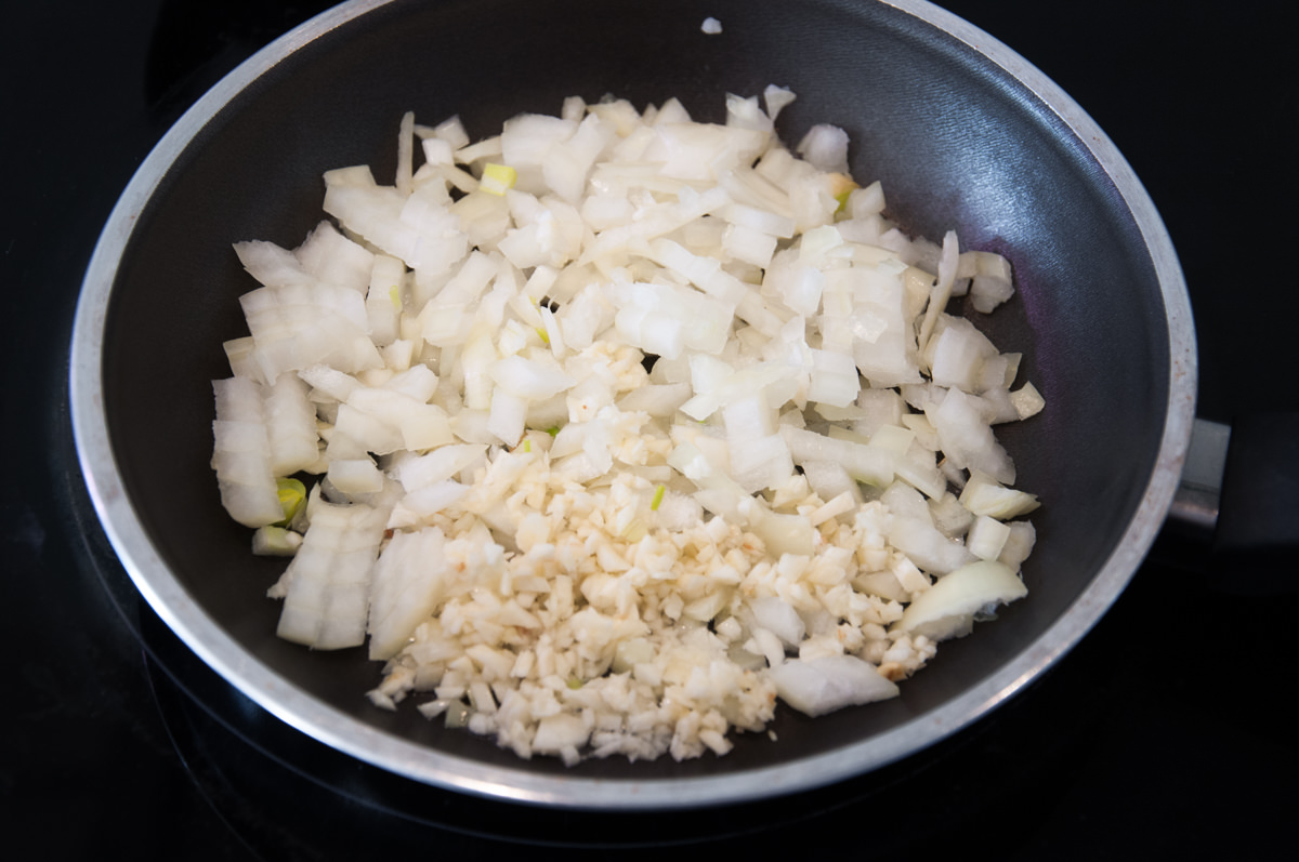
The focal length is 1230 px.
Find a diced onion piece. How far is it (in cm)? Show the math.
Pixel: (960, 600)
Edges: (891, 631), (1014, 574)
Size in the image = √((1014 - 891)² + (631 - 574)²) = 136 px
True size ≈ 2.3 cm
Distance from the camera = focal length · true size / size in the image = 1230 · 2.3 / 136 = 20.8 cm
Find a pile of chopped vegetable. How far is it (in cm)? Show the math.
Pixel: (621, 432)
Edges: (219, 399), (1011, 464)
Size in the image = √((1011 - 219)² + (464 - 399)²) = 795 px
True size ≈ 14.9 cm
Distance from the camera = focal length · true size / size in the image = 1230 · 14.9 / 795 = 23.1 cm
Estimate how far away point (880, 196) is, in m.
0.27
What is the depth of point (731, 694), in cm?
20.2
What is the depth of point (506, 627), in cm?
20.7
